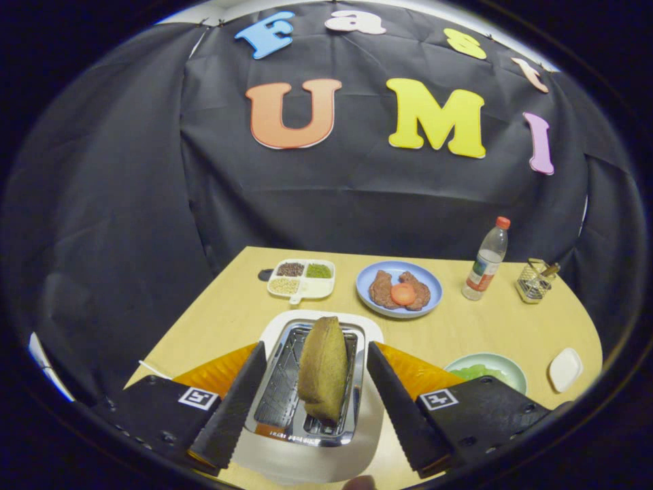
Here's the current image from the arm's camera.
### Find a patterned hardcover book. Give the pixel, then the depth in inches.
I can't tell, because I don't see any patterned hardcover book.

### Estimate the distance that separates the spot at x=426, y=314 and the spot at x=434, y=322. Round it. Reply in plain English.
roughly 1 in

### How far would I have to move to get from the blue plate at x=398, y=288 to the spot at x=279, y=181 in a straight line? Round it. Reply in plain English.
Somewhere around 20 in.

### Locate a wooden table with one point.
x=478, y=327

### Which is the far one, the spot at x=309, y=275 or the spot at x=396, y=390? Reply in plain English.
The spot at x=309, y=275, it's more distant.

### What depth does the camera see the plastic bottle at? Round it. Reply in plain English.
About 15 in.

